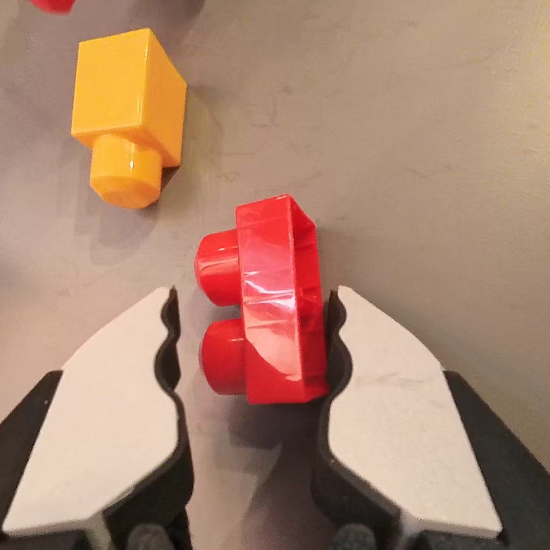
the spot at (323, 15) vs the spot at (42, 58), which is further away
[A] the spot at (42, 58) [B] the spot at (323, 15)
[A] the spot at (42, 58)
The spot at (70, 412) from the spot at (323, 15), distance?
[A] 705 millimeters [B] 352 millimeters [C] 87 millimeters [D] 175 millimeters
[D] 175 millimeters
In this picture, how far from the camera is the spot at (70, 412)?
[A] 141 millimeters [B] 74 millimeters
[B] 74 millimeters
What distance separates the spot at (427, 309) from the camera?
[A] 580 millimeters [B] 224 millimeters [C] 360 millimeters [D] 139 millimeters
[D] 139 millimeters
Would the spot at (321, 30) be more than 400 millimeters from the camera in this shot?
[A] No [B] Yes
[A] No
What is the Euclidean distance between the spot at (42, 58) and the spot at (427, 309)?
[A] 118 millimeters [B] 221 millimeters [C] 414 millimeters
[B] 221 millimeters
Camera-to-spot at (520, 229) range?
[A] 81 millimeters [B] 139 millimeters
[B] 139 millimeters
